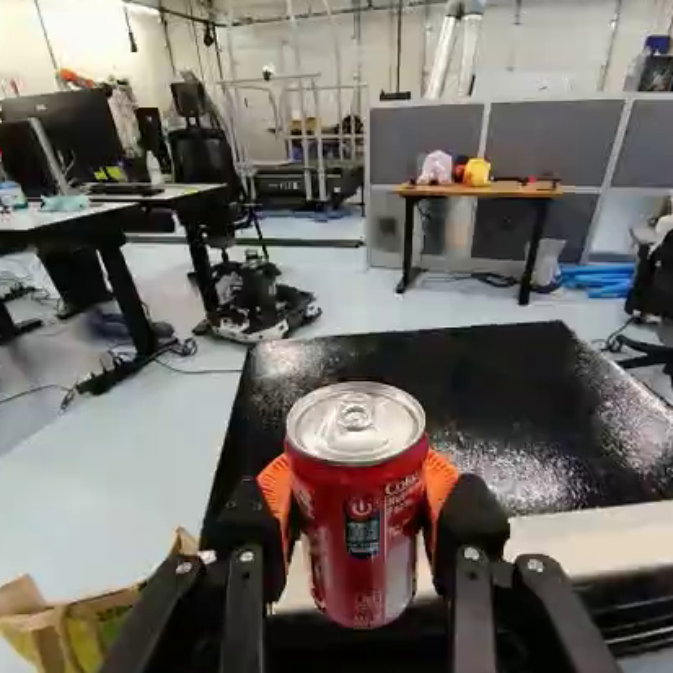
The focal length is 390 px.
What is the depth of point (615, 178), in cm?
261.5
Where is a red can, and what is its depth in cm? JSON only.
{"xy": [357, 440], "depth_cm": 15.4}
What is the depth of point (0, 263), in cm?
390.9
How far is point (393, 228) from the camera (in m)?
3.24
